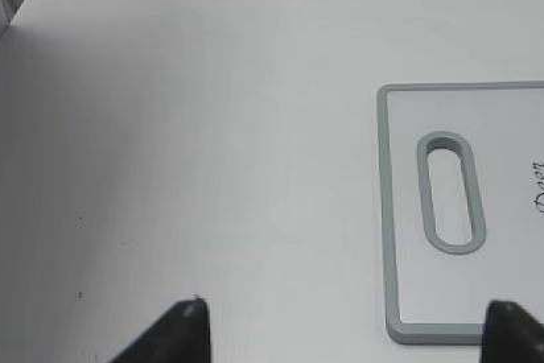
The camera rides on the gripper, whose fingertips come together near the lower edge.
How far are the pincers' tips from the board at (526, 269)?
Answer:
31.1 centimeters
